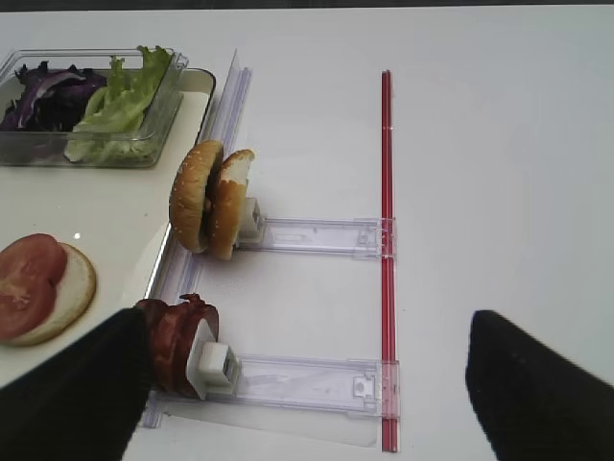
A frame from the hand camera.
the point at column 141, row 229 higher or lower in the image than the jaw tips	Higher
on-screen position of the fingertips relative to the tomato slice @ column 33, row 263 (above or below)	Below
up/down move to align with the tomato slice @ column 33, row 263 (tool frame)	Down: 10.1 cm
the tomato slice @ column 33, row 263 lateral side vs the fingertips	Left
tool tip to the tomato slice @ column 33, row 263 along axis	24.1 cm
